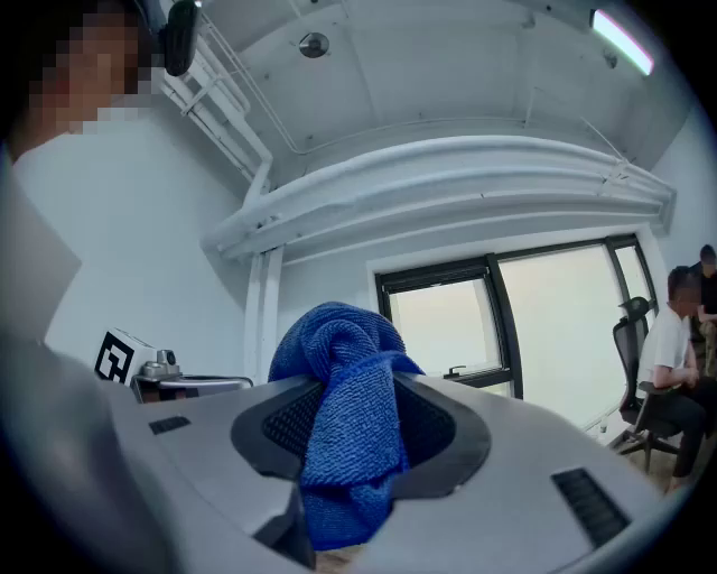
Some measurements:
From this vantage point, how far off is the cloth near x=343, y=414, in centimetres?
7.2 cm

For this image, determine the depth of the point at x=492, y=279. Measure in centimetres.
108.7 cm

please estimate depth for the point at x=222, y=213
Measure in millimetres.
1214 mm

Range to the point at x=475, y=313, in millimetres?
1156 mm

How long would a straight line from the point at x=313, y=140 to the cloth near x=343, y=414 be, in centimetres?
217.5 cm

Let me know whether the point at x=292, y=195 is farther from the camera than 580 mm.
yes

